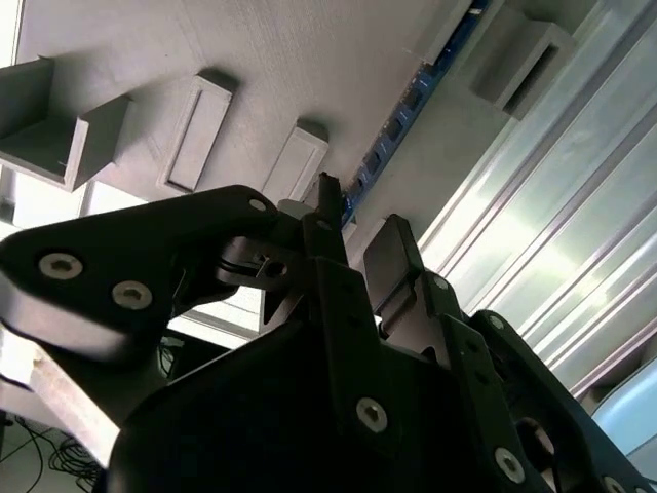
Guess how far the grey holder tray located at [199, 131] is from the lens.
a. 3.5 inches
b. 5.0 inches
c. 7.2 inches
c
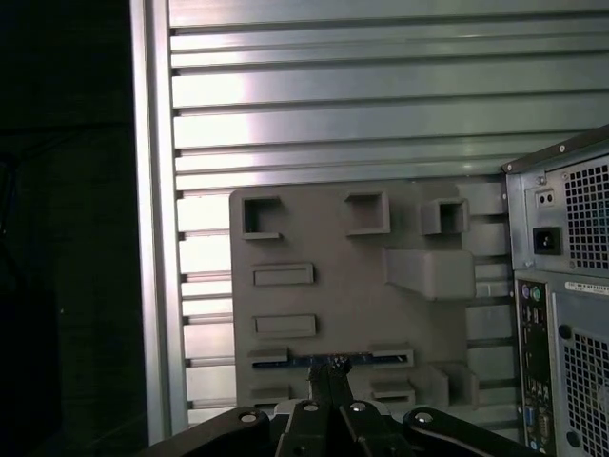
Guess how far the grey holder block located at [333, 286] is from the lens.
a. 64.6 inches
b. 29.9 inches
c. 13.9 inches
c
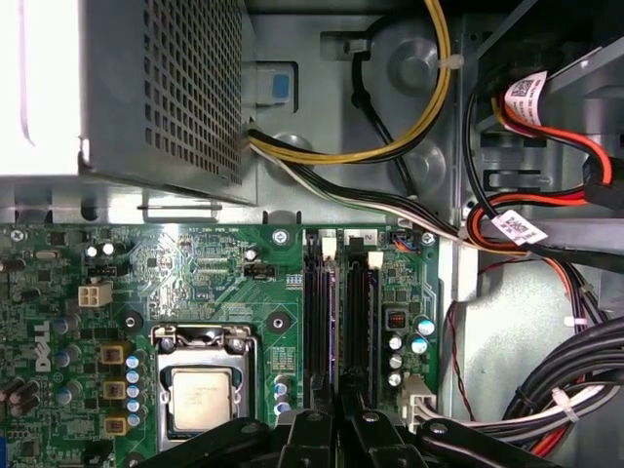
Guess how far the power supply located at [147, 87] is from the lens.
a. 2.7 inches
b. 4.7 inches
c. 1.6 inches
a
